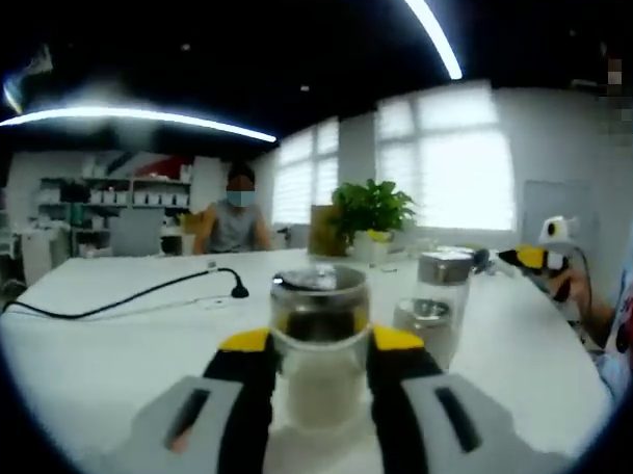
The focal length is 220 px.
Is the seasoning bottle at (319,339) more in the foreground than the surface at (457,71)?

yes

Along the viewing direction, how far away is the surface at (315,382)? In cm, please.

9

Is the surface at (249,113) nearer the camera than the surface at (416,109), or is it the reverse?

surface at (416,109)

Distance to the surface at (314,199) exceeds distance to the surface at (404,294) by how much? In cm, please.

312

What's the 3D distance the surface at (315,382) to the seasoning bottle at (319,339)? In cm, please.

3

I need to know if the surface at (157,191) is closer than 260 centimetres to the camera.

no

